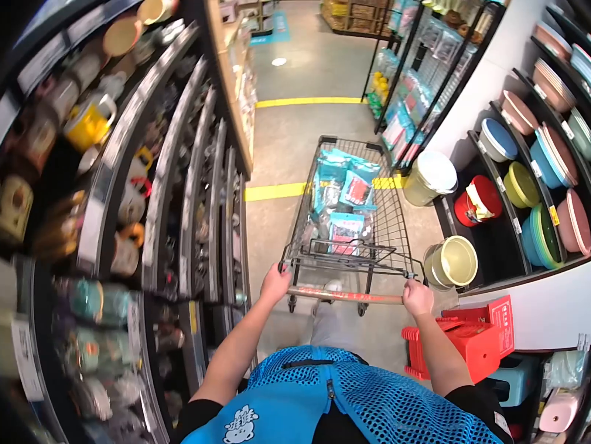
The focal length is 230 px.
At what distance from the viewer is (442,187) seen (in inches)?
51.14

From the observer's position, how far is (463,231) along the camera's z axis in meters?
1.426

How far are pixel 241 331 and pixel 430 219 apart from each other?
5.686 feet

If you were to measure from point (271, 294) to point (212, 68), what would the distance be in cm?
97.8

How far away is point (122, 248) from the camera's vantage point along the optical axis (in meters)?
0.361

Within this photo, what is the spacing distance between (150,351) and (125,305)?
0.320ft

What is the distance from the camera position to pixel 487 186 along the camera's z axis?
1195 millimetres

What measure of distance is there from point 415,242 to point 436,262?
0.359 m

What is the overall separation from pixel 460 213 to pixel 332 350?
1.615m

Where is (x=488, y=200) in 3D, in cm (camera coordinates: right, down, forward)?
(137.2, -16.0, 117.8)

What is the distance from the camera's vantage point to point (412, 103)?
4.071 feet

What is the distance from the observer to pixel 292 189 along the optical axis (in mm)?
1688

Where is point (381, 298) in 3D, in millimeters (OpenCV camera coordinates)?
(235, 212, 570)

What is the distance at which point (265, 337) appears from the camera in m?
1.290

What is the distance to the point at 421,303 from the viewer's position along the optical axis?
1.699ft

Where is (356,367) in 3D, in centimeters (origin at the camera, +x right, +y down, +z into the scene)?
(9.7, 23.9, 30.6)

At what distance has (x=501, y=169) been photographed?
971 mm

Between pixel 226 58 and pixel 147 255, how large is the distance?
96.2 cm
